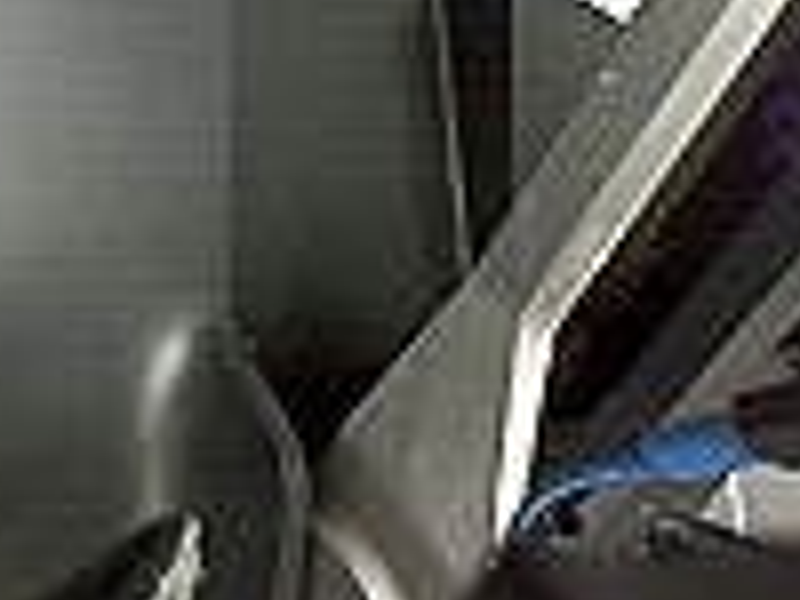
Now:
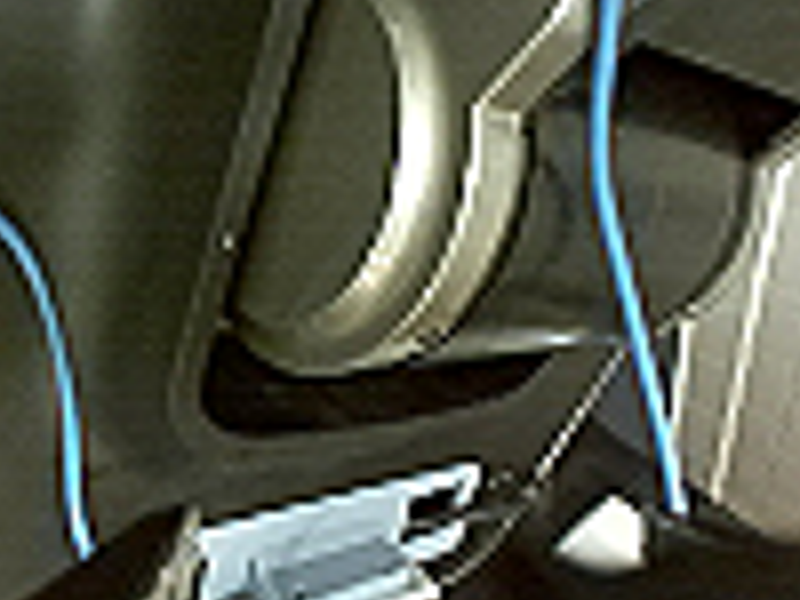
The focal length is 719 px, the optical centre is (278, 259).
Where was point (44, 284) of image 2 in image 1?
out of view
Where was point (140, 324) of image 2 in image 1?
out of view
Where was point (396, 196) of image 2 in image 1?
out of view
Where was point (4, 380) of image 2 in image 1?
out of view
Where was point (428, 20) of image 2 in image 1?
[396, 584]
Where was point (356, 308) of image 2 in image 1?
out of view
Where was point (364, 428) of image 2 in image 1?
out of view
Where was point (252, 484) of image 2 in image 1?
out of view
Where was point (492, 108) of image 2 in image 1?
out of view
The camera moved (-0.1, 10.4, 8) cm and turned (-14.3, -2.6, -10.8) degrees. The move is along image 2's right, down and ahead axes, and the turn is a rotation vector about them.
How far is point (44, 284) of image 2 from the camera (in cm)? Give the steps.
Same point in image 1: out of view, so can't triangulate
Depth ≈ 19.8 cm
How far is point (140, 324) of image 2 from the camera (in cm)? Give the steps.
Same point in image 1: out of view, so can't triangulate
Depth ≈ 21.1 cm
